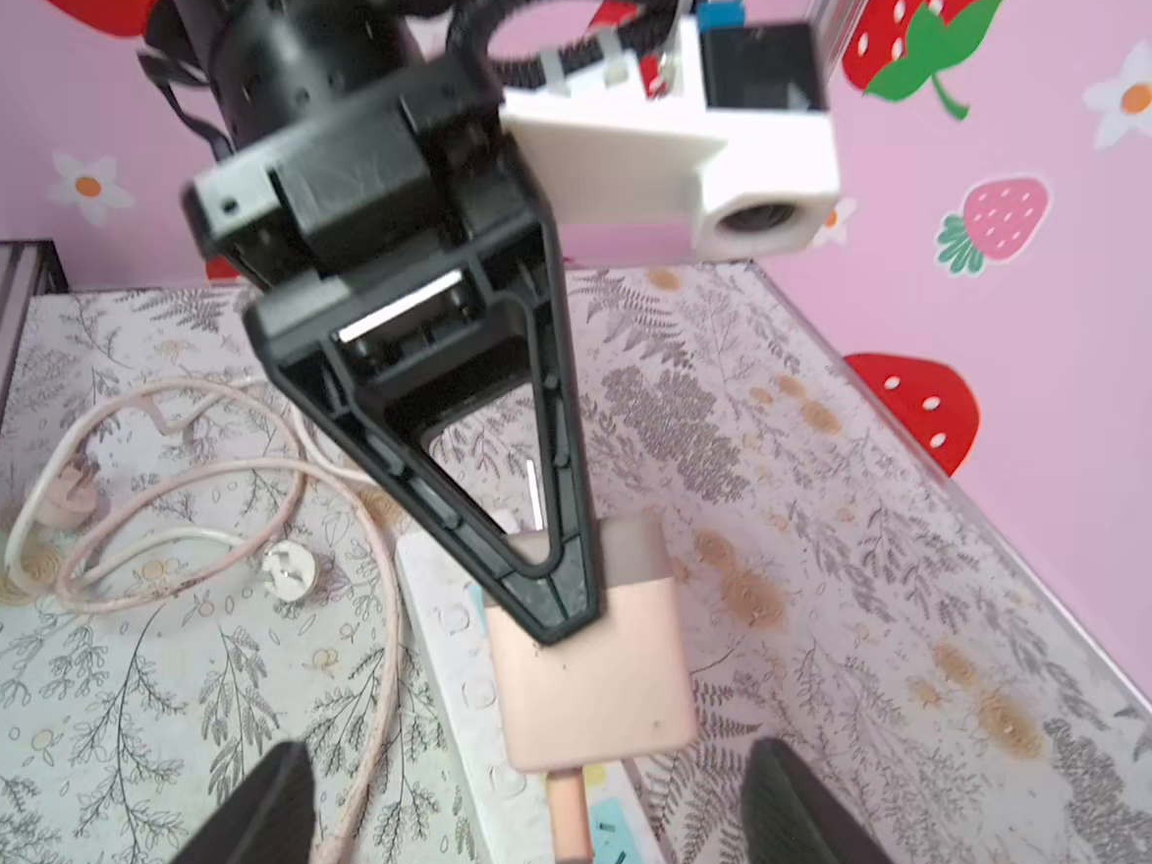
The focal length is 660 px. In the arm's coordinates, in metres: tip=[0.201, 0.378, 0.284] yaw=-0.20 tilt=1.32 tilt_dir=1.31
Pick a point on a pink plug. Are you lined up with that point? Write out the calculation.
Pink plug: pixel (591, 647)
Going straight down, the gripper lands: below the image
Offset right in the image: about 0.021 m
Offset up in the image: about 0.035 m
Image right, in the arm's axes = (cos(yaw), sin(yaw)) = (cos(-0.20), sin(-0.20)) = (0.980, -0.199)
Image up, in the arm's axes = (-sin(yaw), cos(yaw)) = (0.199, 0.980)
Move = offset right * image right + offset up * image up = 0.021 * (0.980, -0.199) + 0.035 * (0.199, 0.980) = (0.028, 0.030) m
Target = tip + move = (0.201, 0.378) + (0.028, 0.030) = (0.229, 0.408) m
Length of the move = sqrt(0.028^2 + 0.030^2) = 0.041 m
Lined up (within 0.02 m)? 0.041 >= 0.02, so no
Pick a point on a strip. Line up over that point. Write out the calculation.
Strip: pixel (449, 606)
Going straight down, the gripper lands: below the image
Offset right in the image: about 0.008 m
Offset up in the image: about 0.176 m
Image right, in the arm's axes = (cos(yaw), sin(yaw)) = (cos(-0.20), sin(-0.20)) = (0.980, -0.199)
Image up, in the arm's axes = (-sin(yaw), cos(yaw)) = (0.199, 0.980)
Move = offset right * image right + offset up * image up = 0.008 * (0.980, -0.199) + 0.176 * (0.199, 0.980) = (0.043, 0.171) m
Target = tip + move = (0.201, 0.378) + (0.043, 0.171) = (0.244, 0.549) m
Length of the move = sqrt(0.043^2 + 0.171^2) = 0.176 m
Lined up before the move (within 0.02 m)? 0.176 >= 0.02, so no
